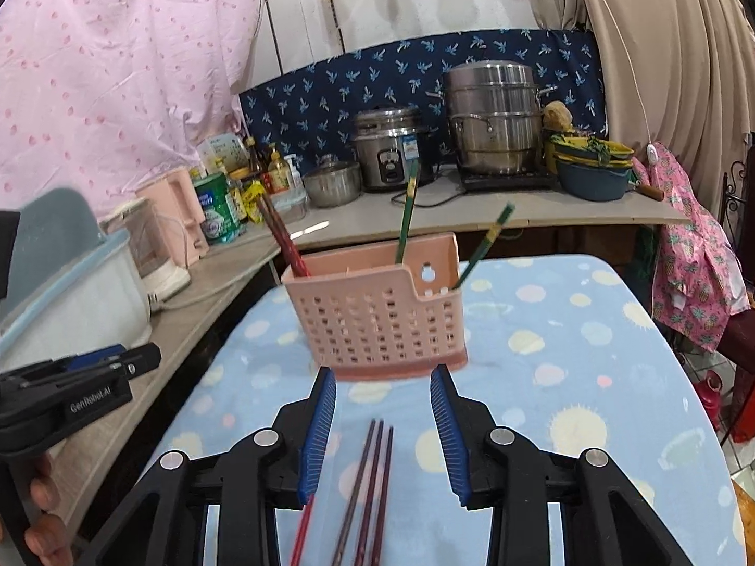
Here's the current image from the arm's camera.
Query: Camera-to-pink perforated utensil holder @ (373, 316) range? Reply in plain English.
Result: Relative to the camera, the pink perforated utensil holder @ (373, 316) sits at a depth of 13.4 inches.
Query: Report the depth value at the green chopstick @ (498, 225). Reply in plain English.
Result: The green chopstick @ (498, 225) has a depth from the camera of 10.0 inches.
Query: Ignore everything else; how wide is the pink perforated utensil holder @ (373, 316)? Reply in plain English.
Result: The width across the pink perforated utensil holder @ (373, 316) works out to 7.0 inches.
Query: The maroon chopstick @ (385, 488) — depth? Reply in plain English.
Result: From the lens, the maroon chopstick @ (385, 488) is about 10.1 inches away.
